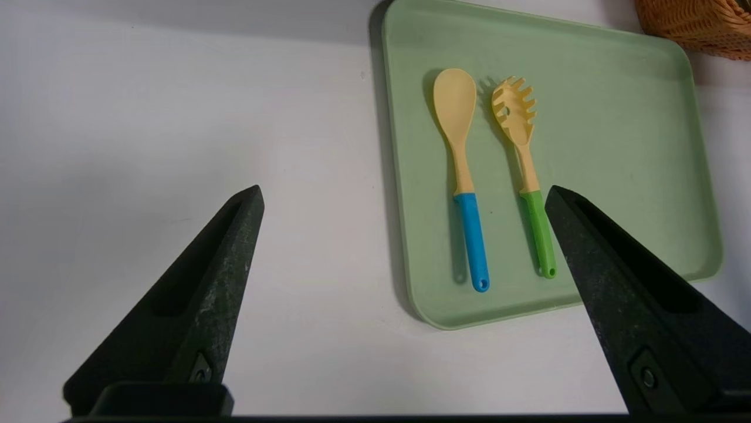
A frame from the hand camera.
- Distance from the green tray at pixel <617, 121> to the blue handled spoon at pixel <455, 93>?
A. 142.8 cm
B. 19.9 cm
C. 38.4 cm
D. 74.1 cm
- B.
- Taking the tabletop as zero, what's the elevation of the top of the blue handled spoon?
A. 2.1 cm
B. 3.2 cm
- A.
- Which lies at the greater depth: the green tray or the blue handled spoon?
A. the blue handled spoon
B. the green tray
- B.
